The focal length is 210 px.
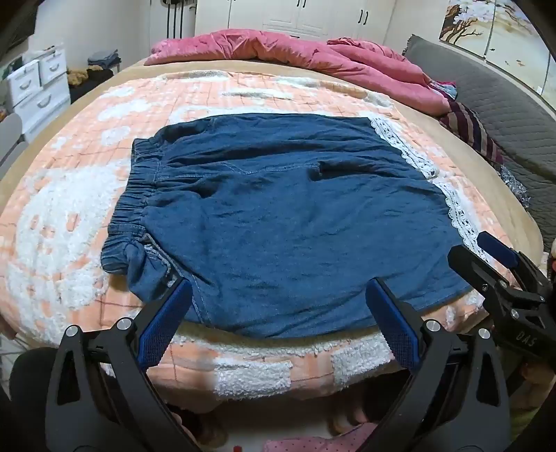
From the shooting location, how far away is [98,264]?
149 mm

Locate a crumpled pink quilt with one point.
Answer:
(296,49)

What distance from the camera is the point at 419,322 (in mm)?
64

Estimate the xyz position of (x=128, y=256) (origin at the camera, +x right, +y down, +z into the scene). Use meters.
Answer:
(-0.118, 0.027, 0.138)

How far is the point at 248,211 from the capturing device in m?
0.210

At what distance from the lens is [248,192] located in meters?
0.224

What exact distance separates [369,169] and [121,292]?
34.2cm

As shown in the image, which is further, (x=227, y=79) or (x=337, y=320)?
(x=227, y=79)

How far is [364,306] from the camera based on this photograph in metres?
0.167

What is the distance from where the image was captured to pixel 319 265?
187 mm

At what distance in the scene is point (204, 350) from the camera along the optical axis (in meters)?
0.139

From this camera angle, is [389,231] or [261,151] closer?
[389,231]

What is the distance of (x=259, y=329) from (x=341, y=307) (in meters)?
0.071

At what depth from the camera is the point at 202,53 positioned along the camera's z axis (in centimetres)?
73.3

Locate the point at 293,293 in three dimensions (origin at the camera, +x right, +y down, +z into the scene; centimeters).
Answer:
(1.2, 5.7, 16.3)

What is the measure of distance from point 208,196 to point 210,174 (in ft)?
0.085

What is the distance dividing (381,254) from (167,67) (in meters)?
1.028

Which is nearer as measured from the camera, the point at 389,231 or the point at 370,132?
the point at 389,231
